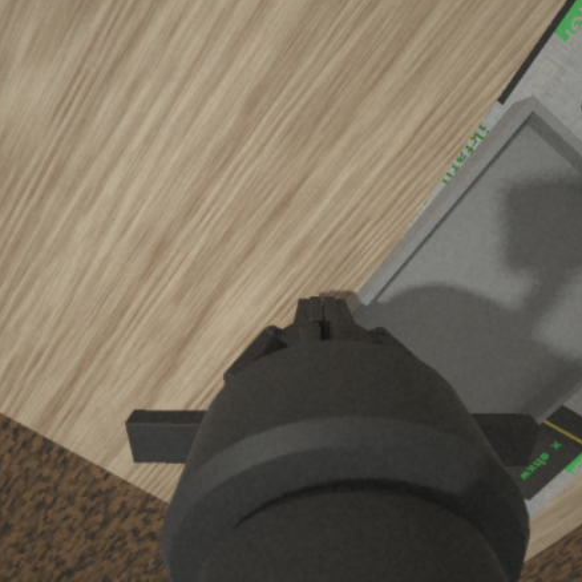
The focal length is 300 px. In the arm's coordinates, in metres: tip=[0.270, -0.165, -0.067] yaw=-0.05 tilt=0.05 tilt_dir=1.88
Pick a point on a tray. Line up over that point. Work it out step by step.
Tray: at (529, 270)
Where the gripper would land: (320, 303)
Gap right in the picture ≈ 0.117 m
Gap up in the picture ≈ 0.025 m
Picture right, in the arm's axes = (cos(yaw), sin(yaw)) = (cos(-0.05), sin(-0.05)) = (0.999, -0.050)
Picture up, in the arm's axes = (-sin(yaw), cos(yaw)) = (0.050, 0.999)
Move = gap right × picture right + gap up × picture up = 0.117 × (0.999, -0.050) + 0.025 × (0.050, 0.999) = (0.118, 0.019) m
Goal = tip + move = (0.270, -0.165) + (0.118, 0.019) = (0.388, -0.146) m
Length of the move = √(0.118² + 0.019²) = 0.120 m
Already lined up (within 0.02 m)? 0.120 ≥ 0.02, so no
